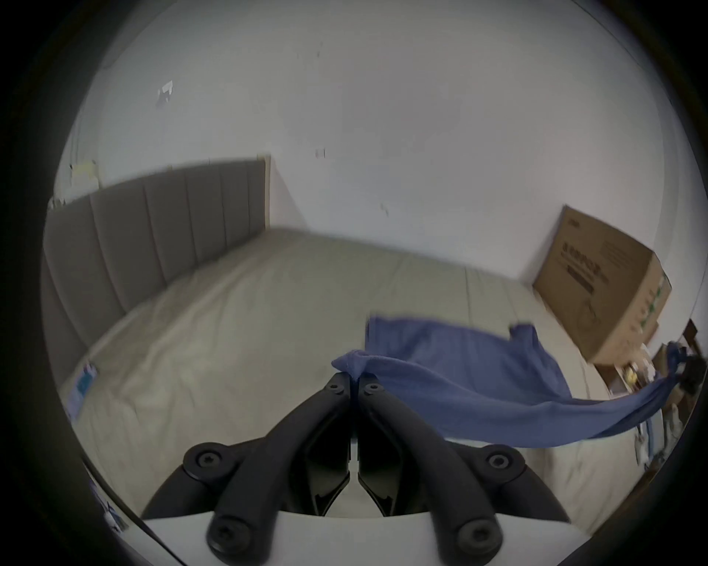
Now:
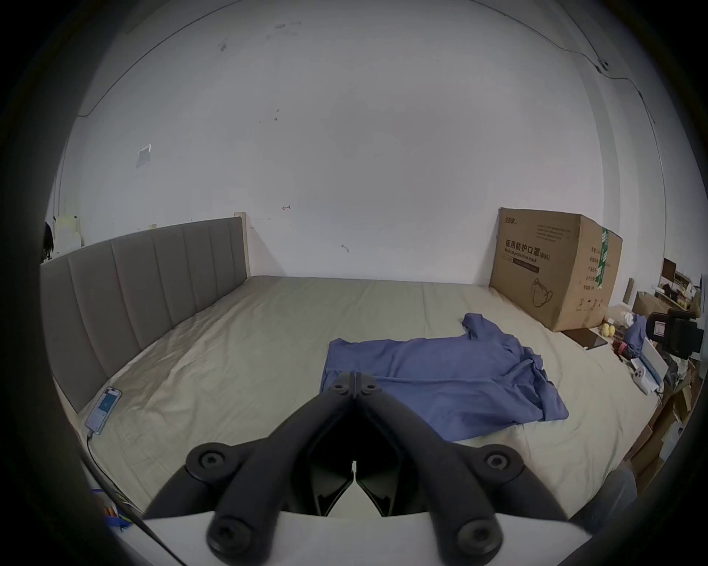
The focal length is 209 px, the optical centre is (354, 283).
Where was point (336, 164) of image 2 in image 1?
[387, 109]
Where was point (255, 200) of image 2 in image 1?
[283, 140]
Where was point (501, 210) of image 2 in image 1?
[566, 208]
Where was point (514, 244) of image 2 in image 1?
[573, 250]
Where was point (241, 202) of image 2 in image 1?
[267, 142]
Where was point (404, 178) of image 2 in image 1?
[467, 141]
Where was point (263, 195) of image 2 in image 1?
[293, 136]
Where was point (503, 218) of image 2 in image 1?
[566, 218]
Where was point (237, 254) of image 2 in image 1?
[255, 201]
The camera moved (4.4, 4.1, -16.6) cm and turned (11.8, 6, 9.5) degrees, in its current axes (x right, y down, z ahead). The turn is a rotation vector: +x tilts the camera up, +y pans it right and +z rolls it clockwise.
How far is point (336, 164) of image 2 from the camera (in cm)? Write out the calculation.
In image 1: (387, 109)
Lens distortion: too large to triangulate
Depth: about 98.3 cm
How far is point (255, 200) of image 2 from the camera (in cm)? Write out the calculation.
In image 1: (283, 140)
Lens distortion: too large to triangulate
Depth: about 105.1 cm
